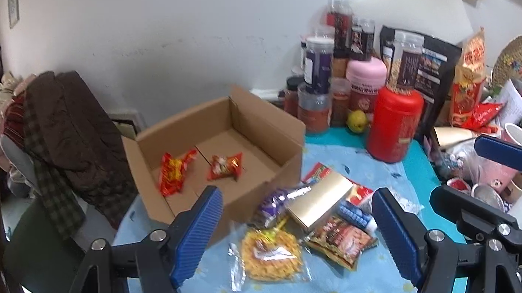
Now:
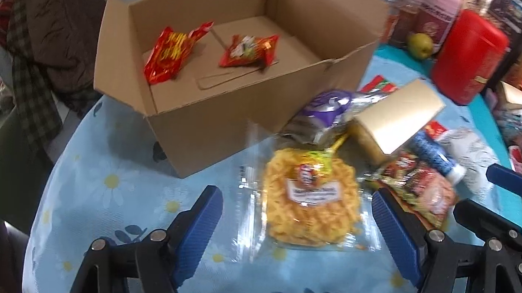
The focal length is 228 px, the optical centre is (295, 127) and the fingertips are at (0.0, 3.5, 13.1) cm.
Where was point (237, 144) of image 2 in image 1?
[225, 232]
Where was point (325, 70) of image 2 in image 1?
[265, 185]
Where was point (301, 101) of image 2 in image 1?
[258, 202]
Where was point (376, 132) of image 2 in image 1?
[300, 215]
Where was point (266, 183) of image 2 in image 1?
[243, 250]
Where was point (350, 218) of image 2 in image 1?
[292, 264]
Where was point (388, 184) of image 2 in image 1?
[317, 242]
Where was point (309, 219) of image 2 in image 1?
[268, 266]
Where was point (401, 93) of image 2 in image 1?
[320, 183]
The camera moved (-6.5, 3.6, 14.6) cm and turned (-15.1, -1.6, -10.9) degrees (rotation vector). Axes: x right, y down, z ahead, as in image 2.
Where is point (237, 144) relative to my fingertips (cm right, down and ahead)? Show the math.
Same point in image 1: (225, 232)
Lens distortion: too large to triangulate
Depth by eye: about 19.1 cm
Right of the camera: about -5.0 cm
Down from the camera: about 1.5 cm
Offset = (right, down, depth) - fingertips = (-5.0, 1.5, 19.1) - (0.0, 3.5, 13.1) = (-5.0, -2.0, 6.0) cm
Between the fingers? no
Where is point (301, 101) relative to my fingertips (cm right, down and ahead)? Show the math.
Same point in image 1: (258, 202)
Lens distortion: too large to triangulate
Depth by eye: about 19.8 cm
Right of the camera = (x - centre x) * depth / focal length = (301 - 295) * 19.8 / 228 = 0.5 cm
Down from the camera = (y - centre y) * depth / focal length = (101 - 127) * 19.8 / 228 = -2.3 cm
Offset = (right, down, depth) - fingertips = (0.5, -2.3, 19.8) - (0.0, 3.5, 13.1) = (0.5, -5.8, 6.7) cm
Between the fingers? no
